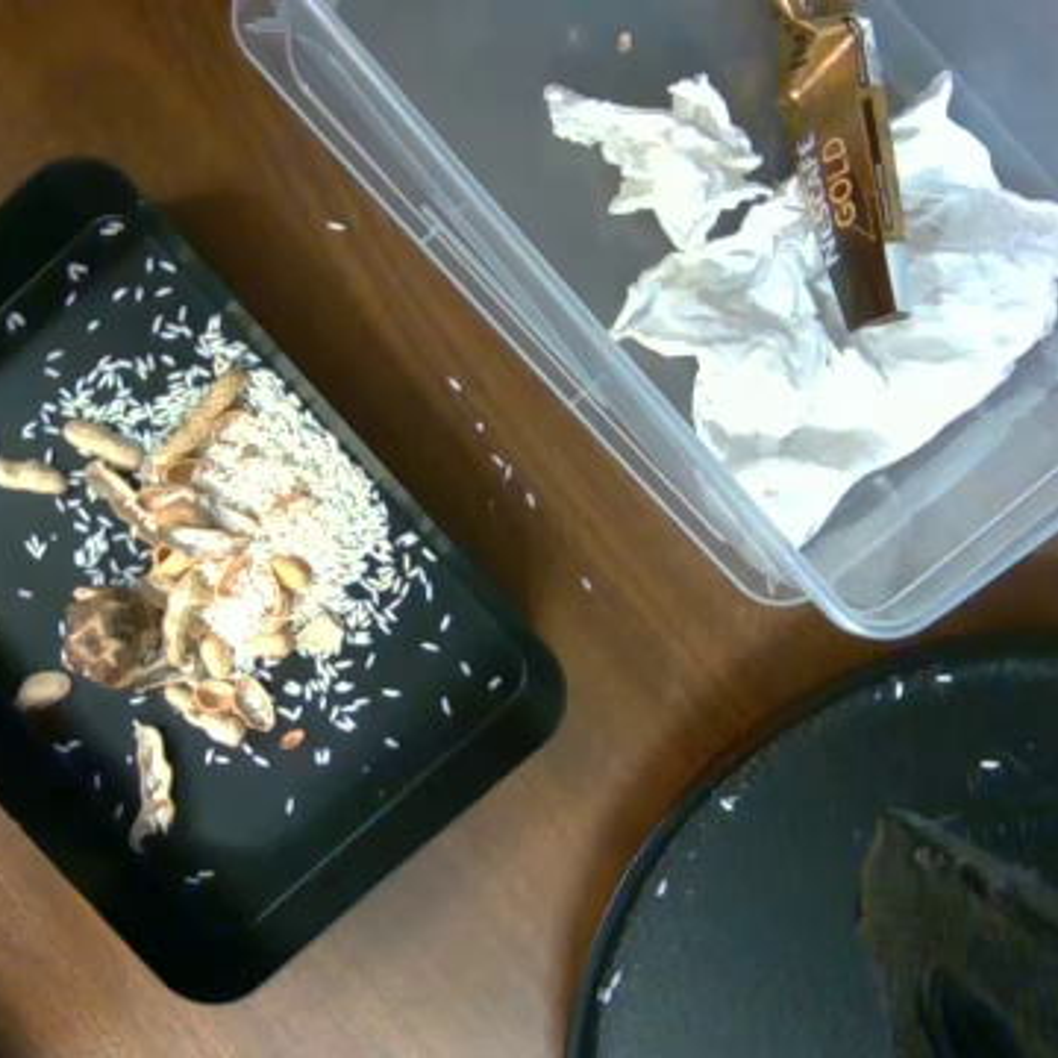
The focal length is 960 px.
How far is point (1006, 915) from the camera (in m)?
0.073
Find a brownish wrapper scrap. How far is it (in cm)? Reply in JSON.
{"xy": [836, 119], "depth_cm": 33.2}
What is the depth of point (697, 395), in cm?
36.0
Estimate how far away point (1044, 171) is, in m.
0.352
